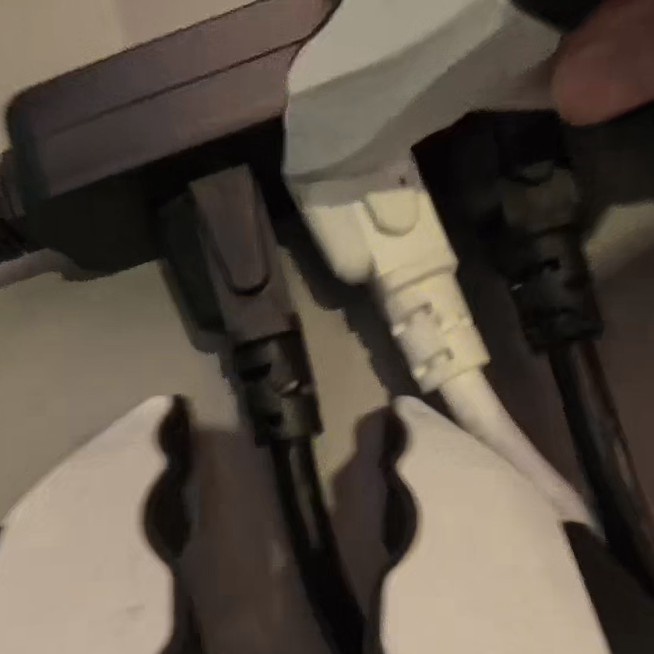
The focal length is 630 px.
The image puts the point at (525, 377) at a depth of 5.9 inches.
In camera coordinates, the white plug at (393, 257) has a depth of 5.0 inches.
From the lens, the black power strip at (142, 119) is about 4.9 inches away.
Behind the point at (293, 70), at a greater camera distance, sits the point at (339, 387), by 1.4 inches.
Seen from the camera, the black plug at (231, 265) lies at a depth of 5.0 inches.
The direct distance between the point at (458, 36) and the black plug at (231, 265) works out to 2.2 inches.
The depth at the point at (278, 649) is 5.3 inches.
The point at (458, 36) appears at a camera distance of 3.6 inches.
